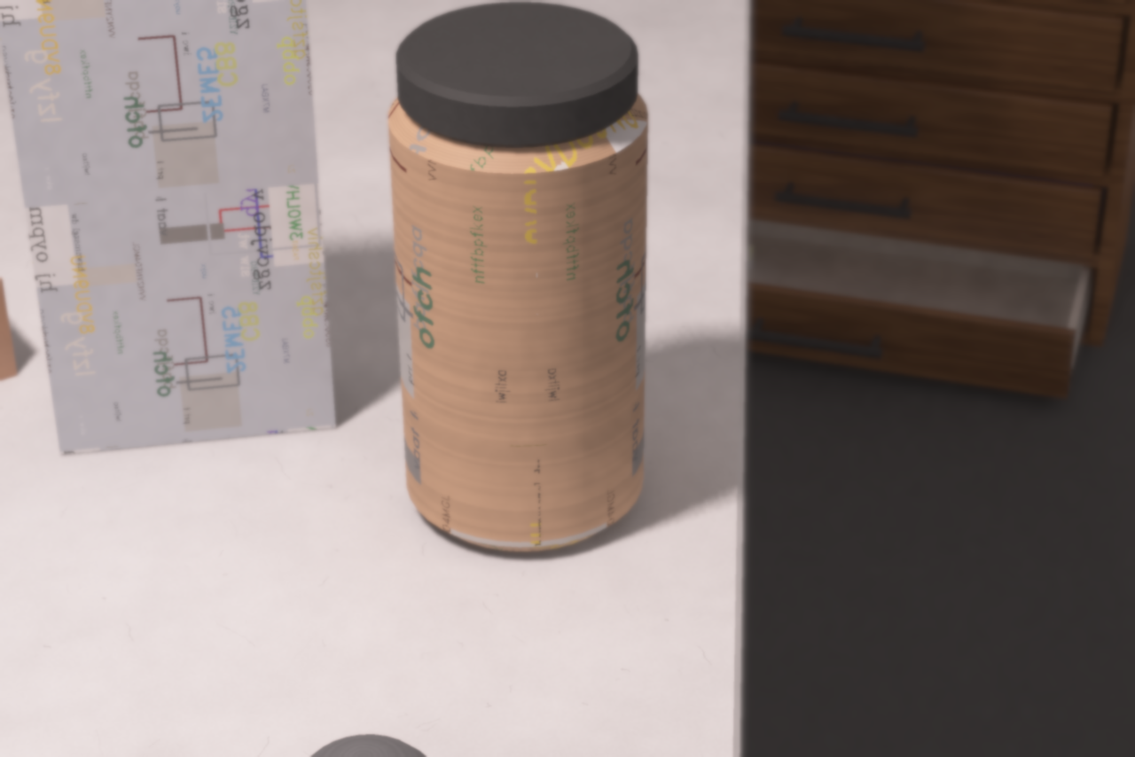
Measured from the camera, the spot at pixel (555,1) is 104.3 centimeters away.
The spot at pixel (309,749) lies at roughly 62.7 centimeters from the camera.
The actual distance between the jar at pixel (520,271) and the spot at pixel (986,161) is close to 187.2 centimeters.
Between the spot at pixel (814,117) and the spot at pixel (414,98), the greater distance from the camera belongs to the spot at pixel (814,117).
Seen from the camera, the jar at pixel (520,271) lies at a depth of 64.3 centimeters.
Looking at the spot at pixel (986,161) and the spot at pixel (541,15), what sits nearer the lens is the spot at pixel (541,15).
The photo places the spot at pixel (1069,592) at a depth of 217.4 centimeters.
